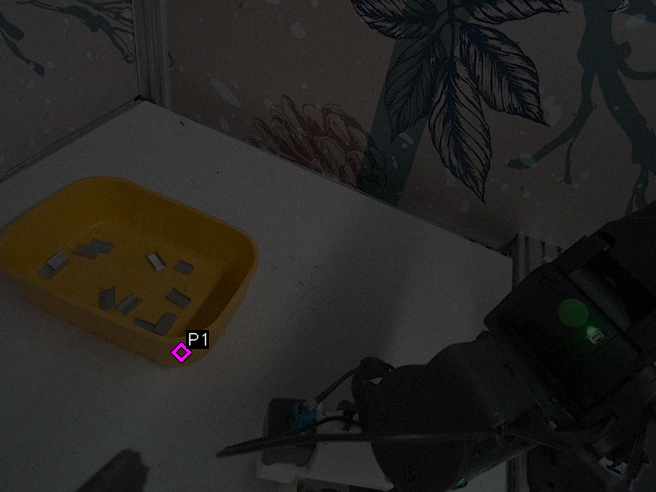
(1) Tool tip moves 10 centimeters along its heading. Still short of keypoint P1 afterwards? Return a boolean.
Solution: True
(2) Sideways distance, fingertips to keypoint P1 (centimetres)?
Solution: 15.9 left
